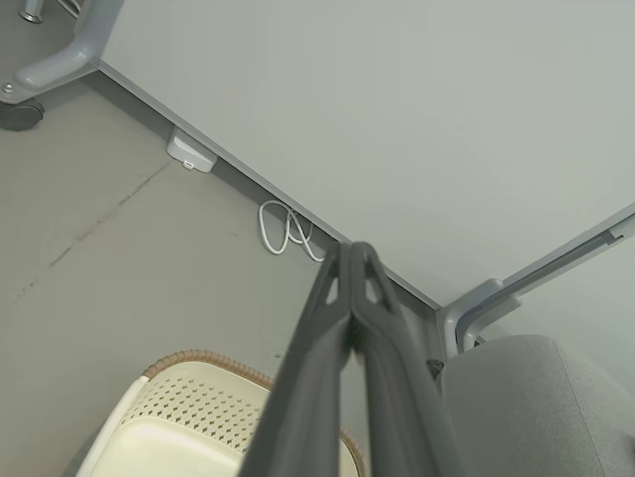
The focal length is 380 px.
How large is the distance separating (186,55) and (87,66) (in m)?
0.179

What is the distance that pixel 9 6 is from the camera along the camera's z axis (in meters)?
0.756

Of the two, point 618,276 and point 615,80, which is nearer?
point 615,80

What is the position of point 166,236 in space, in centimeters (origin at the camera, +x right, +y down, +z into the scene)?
(-25.2, -0.4, 67.2)

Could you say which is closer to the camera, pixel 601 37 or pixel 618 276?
pixel 601 37

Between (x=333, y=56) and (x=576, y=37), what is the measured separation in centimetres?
38.7

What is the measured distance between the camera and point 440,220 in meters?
0.789

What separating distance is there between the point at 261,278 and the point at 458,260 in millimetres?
442

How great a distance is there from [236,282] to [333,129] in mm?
332

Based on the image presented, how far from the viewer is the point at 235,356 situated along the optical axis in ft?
2.039

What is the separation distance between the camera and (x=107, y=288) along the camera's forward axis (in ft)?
1.852

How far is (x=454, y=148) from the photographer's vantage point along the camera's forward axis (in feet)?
2.248

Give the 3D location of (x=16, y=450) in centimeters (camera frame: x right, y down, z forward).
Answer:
(-30.6, 21.5, 41.2)

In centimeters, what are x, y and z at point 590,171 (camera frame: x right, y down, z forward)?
(51.7, -12.7, 66.0)

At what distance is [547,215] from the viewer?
0.736 m

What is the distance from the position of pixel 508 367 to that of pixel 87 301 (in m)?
0.643

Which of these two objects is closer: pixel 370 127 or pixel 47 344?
pixel 47 344

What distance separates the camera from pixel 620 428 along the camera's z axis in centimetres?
49.4

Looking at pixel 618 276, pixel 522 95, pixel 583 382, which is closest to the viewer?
pixel 583 382

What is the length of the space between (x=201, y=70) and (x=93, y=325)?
44.9cm

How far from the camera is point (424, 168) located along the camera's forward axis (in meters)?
0.723

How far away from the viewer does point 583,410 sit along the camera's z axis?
0.498m

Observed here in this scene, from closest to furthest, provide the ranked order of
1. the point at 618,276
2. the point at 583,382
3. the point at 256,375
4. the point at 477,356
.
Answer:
1. the point at 256,375
2. the point at 583,382
3. the point at 477,356
4. the point at 618,276
